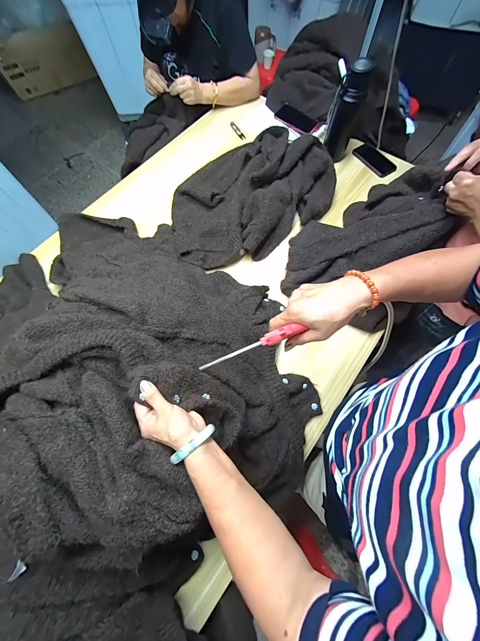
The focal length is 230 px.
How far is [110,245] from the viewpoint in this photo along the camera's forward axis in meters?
0.647

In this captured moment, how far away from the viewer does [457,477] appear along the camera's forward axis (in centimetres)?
17.2

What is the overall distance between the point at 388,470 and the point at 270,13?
225.2cm

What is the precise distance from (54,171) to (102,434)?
224.0 cm

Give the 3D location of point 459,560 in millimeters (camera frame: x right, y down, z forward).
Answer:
(144, 157, 151)

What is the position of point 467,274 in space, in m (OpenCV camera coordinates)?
(0.291, -0.058, 0.294)

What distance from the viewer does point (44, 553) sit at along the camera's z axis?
1.008 ft

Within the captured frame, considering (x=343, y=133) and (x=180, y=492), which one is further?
(x=343, y=133)

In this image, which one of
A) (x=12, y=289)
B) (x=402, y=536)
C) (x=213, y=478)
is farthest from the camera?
(x=12, y=289)

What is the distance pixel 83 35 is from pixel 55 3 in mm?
793

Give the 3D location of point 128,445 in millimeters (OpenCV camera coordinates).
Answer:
(-152, 171, 313)

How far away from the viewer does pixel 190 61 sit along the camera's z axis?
88.3cm

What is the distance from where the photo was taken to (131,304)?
0.452m

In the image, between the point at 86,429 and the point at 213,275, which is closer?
the point at 86,429

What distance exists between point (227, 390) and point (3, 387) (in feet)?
1.293

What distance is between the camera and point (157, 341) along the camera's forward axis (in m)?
0.431

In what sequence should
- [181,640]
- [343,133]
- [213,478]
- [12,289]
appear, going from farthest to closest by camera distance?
[343,133] → [12,289] → [181,640] → [213,478]

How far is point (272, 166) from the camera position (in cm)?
70.6

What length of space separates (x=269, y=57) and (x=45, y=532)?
2.065m

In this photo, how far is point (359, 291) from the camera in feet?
0.976

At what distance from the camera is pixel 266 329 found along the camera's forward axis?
1.810 ft

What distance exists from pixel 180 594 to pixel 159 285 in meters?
0.627

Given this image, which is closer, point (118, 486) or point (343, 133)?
point (118, 486)
